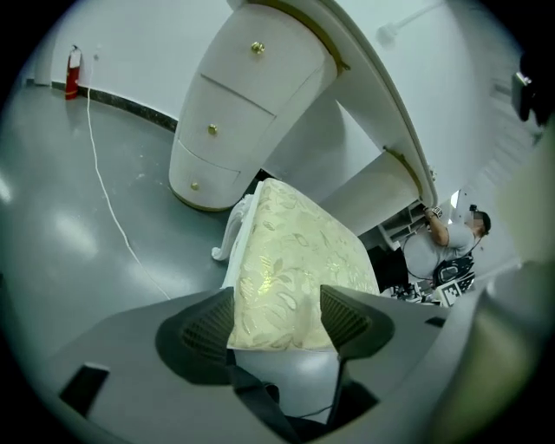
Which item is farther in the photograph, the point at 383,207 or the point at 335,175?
the point at 335,175

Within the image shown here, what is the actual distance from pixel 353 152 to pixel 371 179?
40.1 cm

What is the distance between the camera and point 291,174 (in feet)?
3.053

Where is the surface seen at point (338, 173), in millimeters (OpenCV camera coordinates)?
(455, -350, 892)

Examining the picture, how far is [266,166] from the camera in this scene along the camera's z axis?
0.886m

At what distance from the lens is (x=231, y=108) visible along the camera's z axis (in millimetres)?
253

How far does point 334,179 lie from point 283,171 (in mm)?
395

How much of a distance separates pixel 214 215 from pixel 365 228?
73.3cm

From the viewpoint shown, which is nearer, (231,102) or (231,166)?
(231,102)

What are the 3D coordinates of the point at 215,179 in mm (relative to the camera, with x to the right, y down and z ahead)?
(-215, -144, 423)

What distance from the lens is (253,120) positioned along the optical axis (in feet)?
0.963

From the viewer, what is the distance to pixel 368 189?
511mm

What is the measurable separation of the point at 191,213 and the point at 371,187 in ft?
2.542

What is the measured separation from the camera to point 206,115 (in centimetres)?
25.9

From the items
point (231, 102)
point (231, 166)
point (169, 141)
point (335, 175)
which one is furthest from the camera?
point (335, 175)

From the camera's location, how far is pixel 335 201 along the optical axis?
0.634 m

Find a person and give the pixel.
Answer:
(450,243)

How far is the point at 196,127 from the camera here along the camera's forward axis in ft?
0.928
